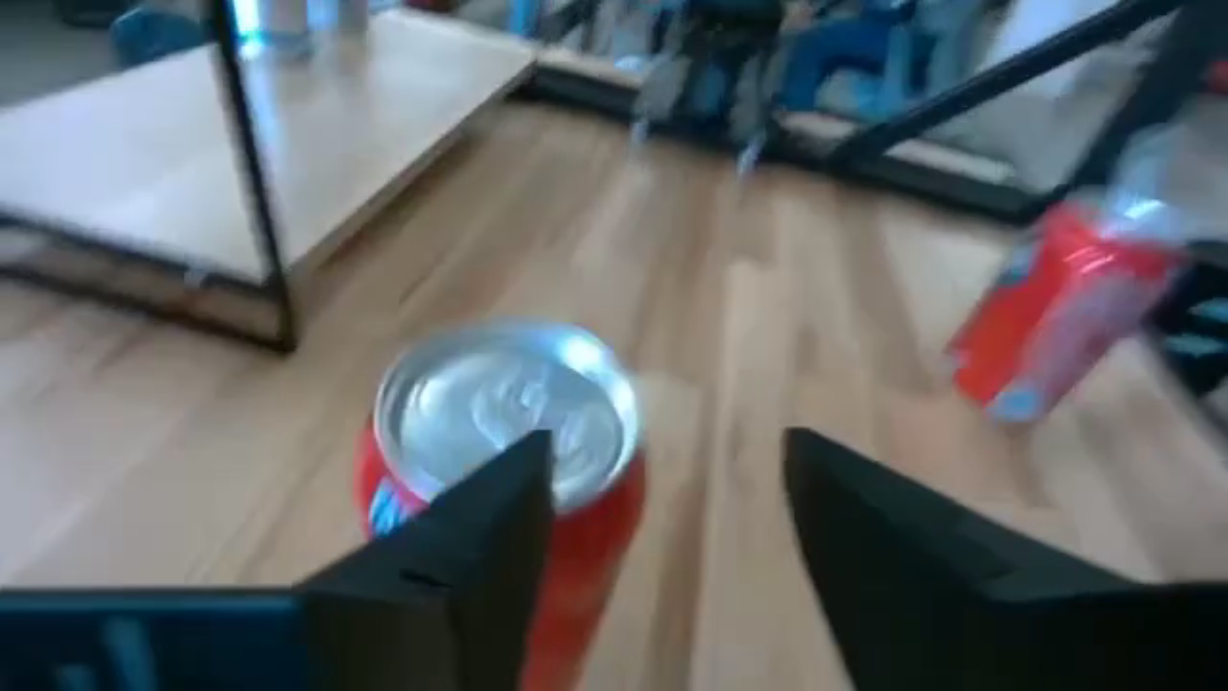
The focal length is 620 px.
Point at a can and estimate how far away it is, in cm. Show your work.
Pixel: (1077, 288)
Opposite edges: (979, 404), (1117, 238)
Apparent size = √((1117 − 979)² + (404 − 238)²) = 216 px
Real size ≈ 10.9 cm
Distance from the camera = focal length × real size ÷ apparent size = 620 × 10.9 ÷ 216 = 31.3 cm
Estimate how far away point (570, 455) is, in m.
0.12
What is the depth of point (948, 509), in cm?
7.3
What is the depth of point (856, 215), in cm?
55.2
